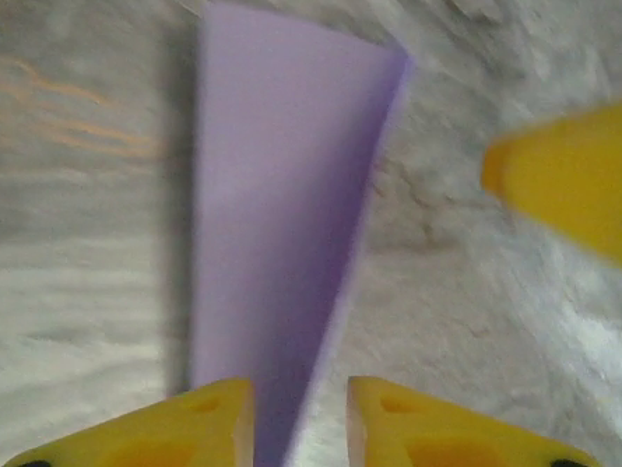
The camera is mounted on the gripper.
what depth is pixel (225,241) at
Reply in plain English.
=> Maybe 147 mm.
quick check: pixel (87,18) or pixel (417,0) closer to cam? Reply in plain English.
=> I'd say pixel (87,18).
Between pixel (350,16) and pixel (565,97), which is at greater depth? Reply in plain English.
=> Farther: pixel (565,97)
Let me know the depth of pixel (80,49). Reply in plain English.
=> Roughly 122 mm.
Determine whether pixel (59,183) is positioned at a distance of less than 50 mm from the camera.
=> No
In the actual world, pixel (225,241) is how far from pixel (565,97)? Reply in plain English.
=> 189 mm
